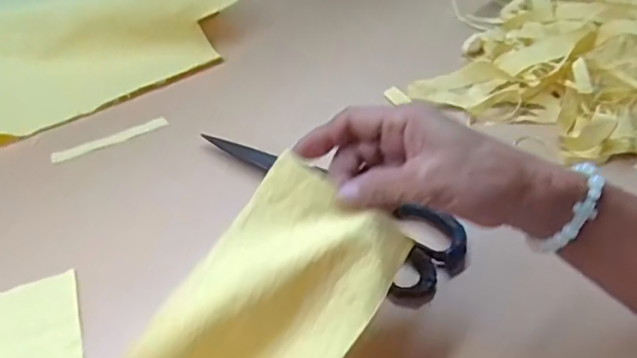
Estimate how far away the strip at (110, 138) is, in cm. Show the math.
Edges: (50, 160), (167, 120)
Physical size ≈ 10.8 cm
Size in pixels = √((167 - 50)² + (160 - 120)²) = 124 px
Focal length ≈ 560 px
Distance = focal length · physical size / size in pixels = 560 · 10.8 / 124 = 48.8 cm
